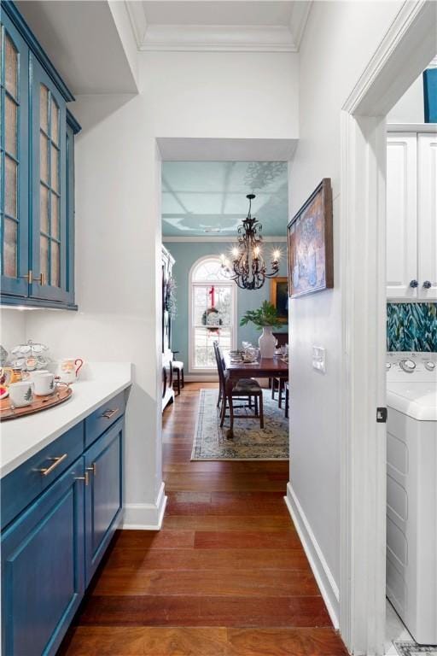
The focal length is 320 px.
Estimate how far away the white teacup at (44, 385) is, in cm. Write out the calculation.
Edges: (43, 371), (43, 396)
Actual size ≈ 11.1 cm
Apparent size = 396 - 371 = 25 px
Depth = focal length · actual size / apparent size = 320 · 11.1 / 25 = 142.1 cm
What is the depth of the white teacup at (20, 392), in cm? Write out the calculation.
Edges: (20, 381), (20, 407)
Actual size ≈ 10.3 cm
Apparent size = 407 - 381 = 26 px
Depth = focal length · actual size / apparent size = 320 · 10.3 / 26 = 126.8 cm
